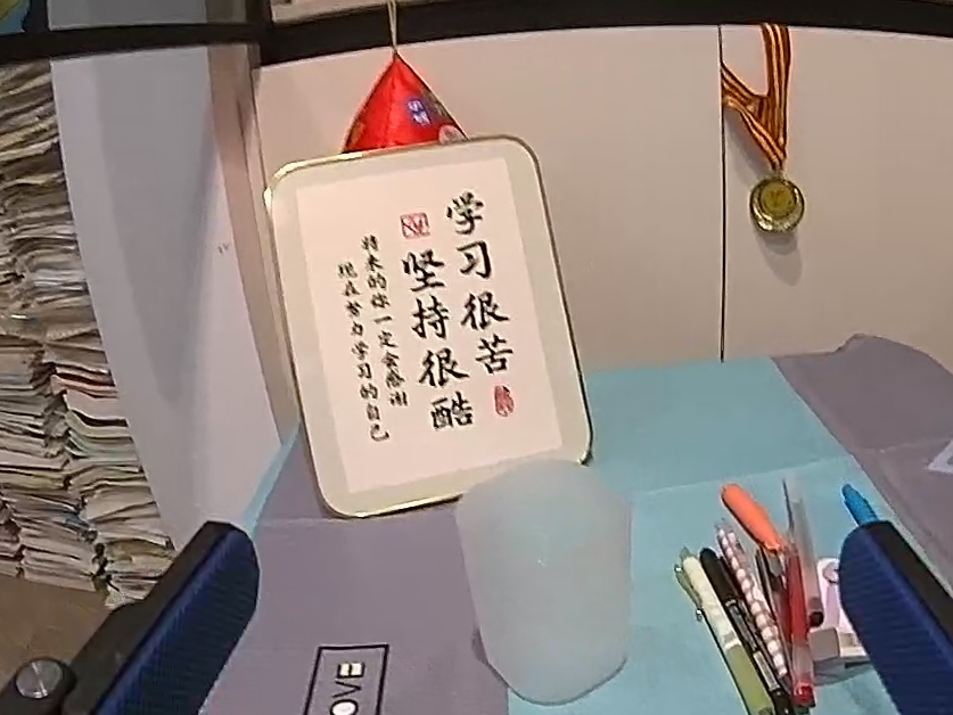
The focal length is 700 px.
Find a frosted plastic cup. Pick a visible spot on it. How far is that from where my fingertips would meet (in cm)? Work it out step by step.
Where the fingertips would meet: at (555, 510), depth ≈ 13.1 cm
Frosted plastic cup: at (543, 533), depth ≈ 31.1 cm
Forward = object depth - fingertip depth = 31.1 - 13.1 = 18.0 cm
Right of the fingertips ≈ -0.6 cm
Down from the fingertips ≈ 5.9 cm
Total distance = √(forward² + right² + down²) = √(18.0² + (-0.6)² + 5.9²) = 19.0 cm
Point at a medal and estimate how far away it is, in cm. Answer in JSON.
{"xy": [778, 204], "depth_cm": 73.9}
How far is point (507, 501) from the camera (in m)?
0.311
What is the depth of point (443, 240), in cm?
46.9
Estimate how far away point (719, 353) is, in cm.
82.6
